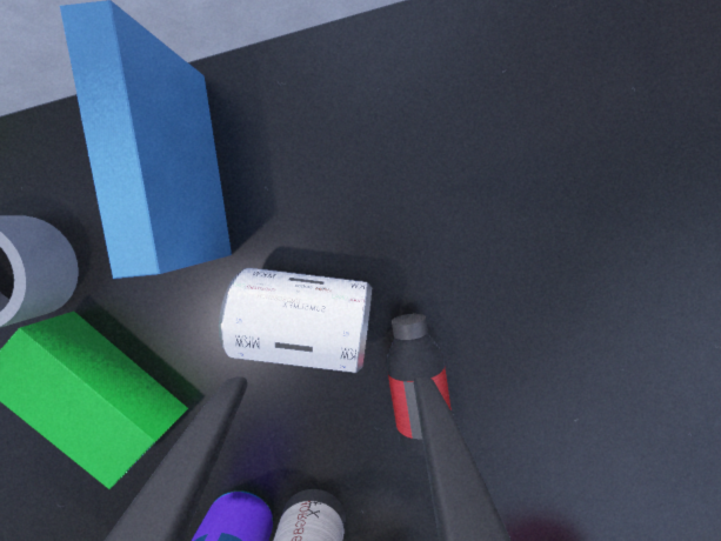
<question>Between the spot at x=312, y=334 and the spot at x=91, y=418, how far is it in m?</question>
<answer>about 0.207 meters</answer>
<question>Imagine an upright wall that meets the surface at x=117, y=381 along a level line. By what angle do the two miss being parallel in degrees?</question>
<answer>about 0°</answer>
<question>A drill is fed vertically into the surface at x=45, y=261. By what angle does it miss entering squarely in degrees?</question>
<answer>about 90°</answer>
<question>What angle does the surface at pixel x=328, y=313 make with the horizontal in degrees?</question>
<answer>about 28°</answer>
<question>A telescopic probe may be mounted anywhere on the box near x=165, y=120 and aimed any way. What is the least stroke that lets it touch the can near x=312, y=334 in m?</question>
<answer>about 0.024 meters</answer>
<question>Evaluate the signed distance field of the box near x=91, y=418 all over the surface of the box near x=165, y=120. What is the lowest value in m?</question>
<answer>about 0.122 meters</answer>
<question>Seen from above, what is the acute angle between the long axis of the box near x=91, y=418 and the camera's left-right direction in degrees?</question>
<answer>about 43°</answer>
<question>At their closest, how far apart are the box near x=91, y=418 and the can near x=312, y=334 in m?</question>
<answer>about 0.098 meters</answer>
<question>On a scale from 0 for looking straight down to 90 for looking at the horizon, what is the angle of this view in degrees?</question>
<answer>about 9°</answer>
